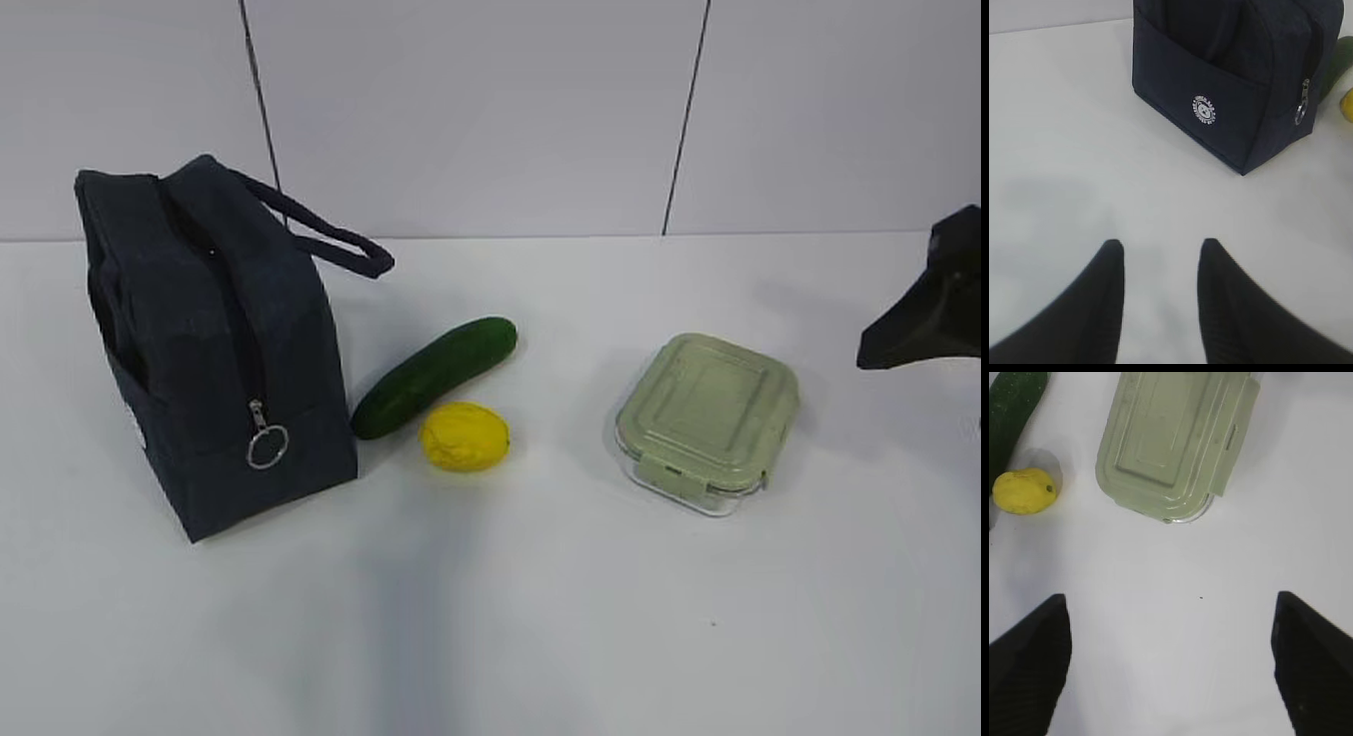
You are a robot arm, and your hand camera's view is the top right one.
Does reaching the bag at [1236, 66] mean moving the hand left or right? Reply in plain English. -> The side of the gripper that the bag at [1236, 66] is on is the right.
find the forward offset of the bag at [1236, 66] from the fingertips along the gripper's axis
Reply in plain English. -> The approach depth from the fingertips to the bag at [1236, 66] is about 27.4 cm.
